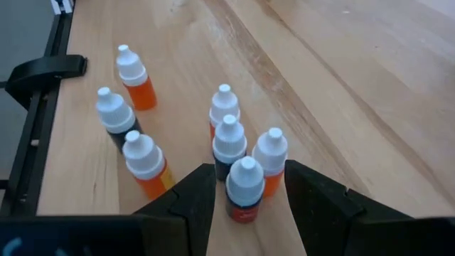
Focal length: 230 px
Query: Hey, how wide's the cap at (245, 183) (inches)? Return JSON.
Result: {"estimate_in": 0.7}
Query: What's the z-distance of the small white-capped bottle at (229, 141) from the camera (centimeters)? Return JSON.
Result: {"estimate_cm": 11.0}
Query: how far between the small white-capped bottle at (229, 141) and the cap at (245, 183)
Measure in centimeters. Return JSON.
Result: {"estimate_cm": 2.2}
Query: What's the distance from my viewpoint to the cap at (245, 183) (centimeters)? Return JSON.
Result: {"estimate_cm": 9.9}
